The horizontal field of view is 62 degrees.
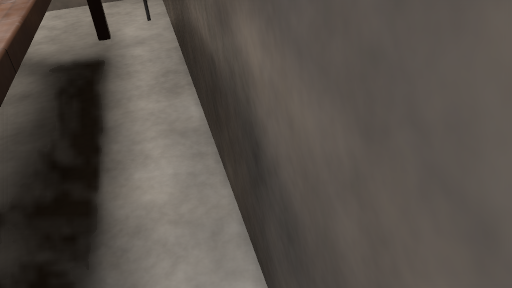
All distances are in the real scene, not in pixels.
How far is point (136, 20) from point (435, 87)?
355.3 centimetres

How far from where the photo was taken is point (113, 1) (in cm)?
405.5

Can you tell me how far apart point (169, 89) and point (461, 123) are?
2.23 m

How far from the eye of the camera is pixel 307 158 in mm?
575

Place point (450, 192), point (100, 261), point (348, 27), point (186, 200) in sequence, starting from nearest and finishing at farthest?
point (450, 192)
point (348, 27)
point (100, 261)
point (186, 200)

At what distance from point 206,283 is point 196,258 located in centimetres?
10.7

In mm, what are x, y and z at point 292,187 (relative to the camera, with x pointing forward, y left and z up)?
(691, -59, -71)

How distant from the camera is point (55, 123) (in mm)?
2159

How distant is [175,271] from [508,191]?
121.1 cm

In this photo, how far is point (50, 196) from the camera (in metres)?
1.67

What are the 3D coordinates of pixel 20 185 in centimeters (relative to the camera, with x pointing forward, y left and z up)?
(174.7, 97.0, -17.1)

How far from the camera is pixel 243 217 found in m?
1.45

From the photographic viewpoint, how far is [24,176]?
179.8 centimetres

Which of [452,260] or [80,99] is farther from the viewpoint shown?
[80,99]

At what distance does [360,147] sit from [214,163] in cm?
139.5

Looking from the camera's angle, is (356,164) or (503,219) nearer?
(503,219)

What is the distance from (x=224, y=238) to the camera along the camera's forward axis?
4.637ft

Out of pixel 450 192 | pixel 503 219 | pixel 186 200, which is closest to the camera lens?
pixel 503 219

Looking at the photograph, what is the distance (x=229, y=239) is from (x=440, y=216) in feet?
3.82

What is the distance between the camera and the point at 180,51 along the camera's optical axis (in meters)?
2.85

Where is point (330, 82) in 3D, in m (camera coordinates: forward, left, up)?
(0.438, -0.077, 0.064)

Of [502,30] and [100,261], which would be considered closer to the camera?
[502,30]

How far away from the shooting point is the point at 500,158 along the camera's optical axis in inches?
9.03
